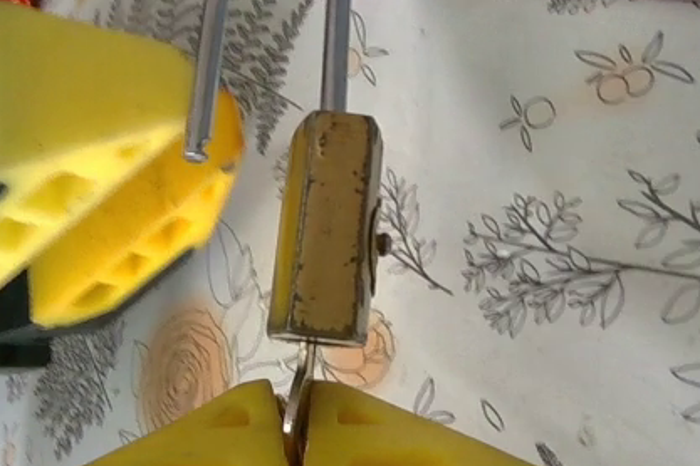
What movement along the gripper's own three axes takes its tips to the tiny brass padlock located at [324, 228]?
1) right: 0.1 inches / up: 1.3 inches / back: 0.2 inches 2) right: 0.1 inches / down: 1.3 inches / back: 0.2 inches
1
